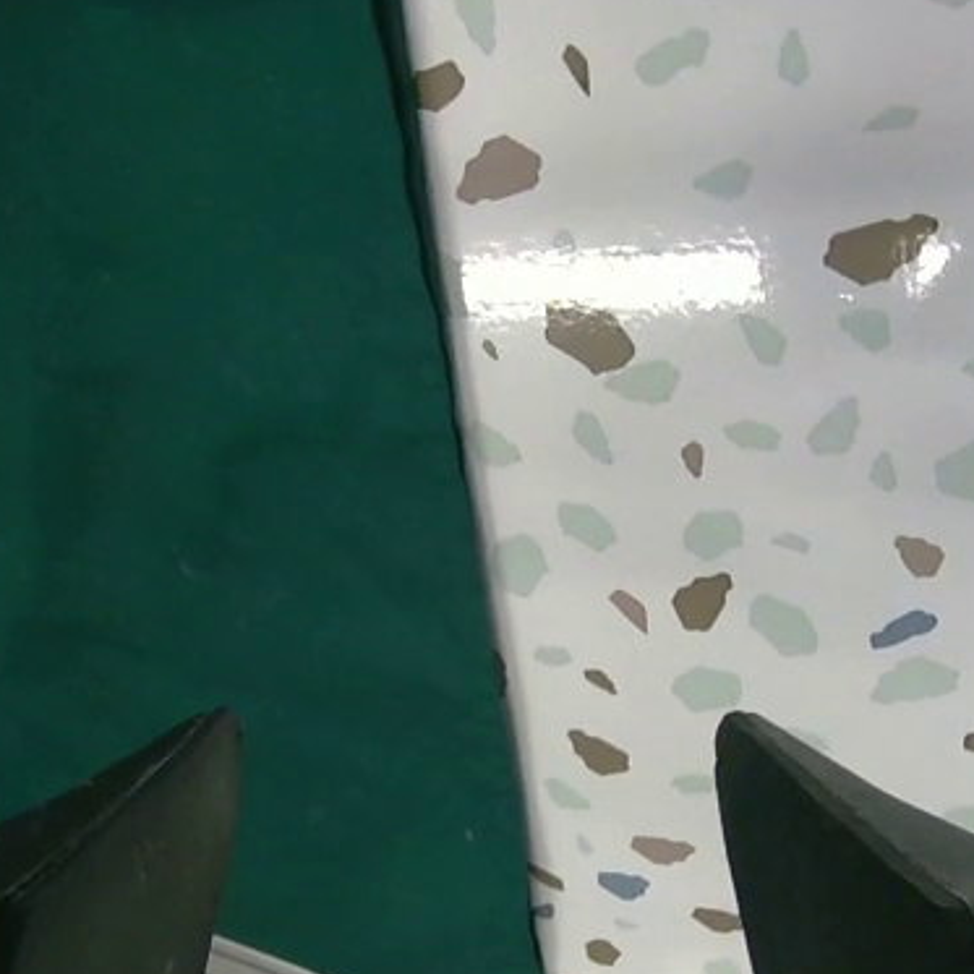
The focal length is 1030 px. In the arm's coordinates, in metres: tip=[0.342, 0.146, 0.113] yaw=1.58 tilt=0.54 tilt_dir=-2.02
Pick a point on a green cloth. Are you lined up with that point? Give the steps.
Green cloth: at (137, 479)
Spot straight below the gripper: (707, 434)
Gap right in the image ≈ -0.176 m
Gap up in the image ≈ -0.056 m
Image right, in the arm's axes = (cos(yaw), sin(yaw)) = (cos(1.58), sin(1.58)) = (-0.009, 1.000)
Image up, in the arm's axes = (-sin(yaw), cos(yaw)) = (-1.000, -0.009)
Move = gap right * image right + gap up * image up = -0.176 * (-0.009, 1.000) + (-0.056) * (-1.000, -0.009) = (0.058, -0.175) m
Goal = tip + move = (0.342, 0.146) + (0.058, -0.175) = (0.400, -0.029) m
Distance to move = sqrt(0.058^2 + (-0.175)^2) = 0.184 m
Lined up (within 0.02 m)? 0.184 >= 0.02, so no
